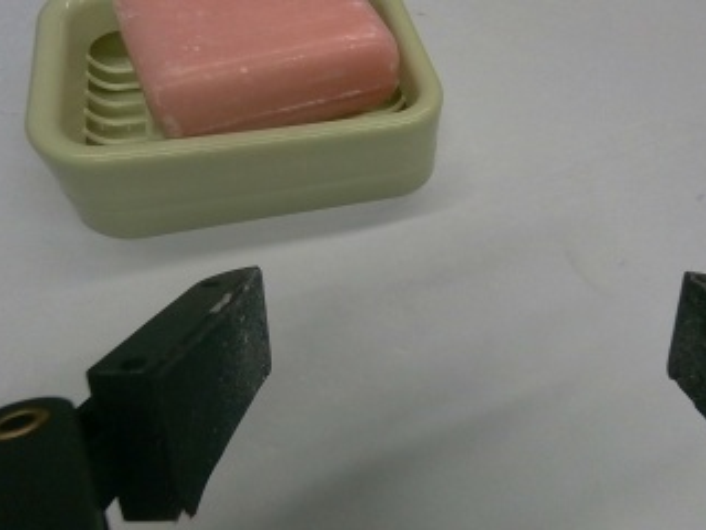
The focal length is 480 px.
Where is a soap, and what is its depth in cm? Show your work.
Position in the image: (259, 60)
Edges: (135, 68), (398, 68)
Apparent size = 398 - 135 = 263 px
Actual size ≈ 7.6 cm
Depth = focal length × actual size / apparent size = 480 × 7.6 / 263 = 13.9 cm
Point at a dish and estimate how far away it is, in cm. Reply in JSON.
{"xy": [239, 166], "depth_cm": 14.2}
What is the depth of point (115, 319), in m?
0.14
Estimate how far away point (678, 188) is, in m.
0.20
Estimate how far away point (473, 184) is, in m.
0.18
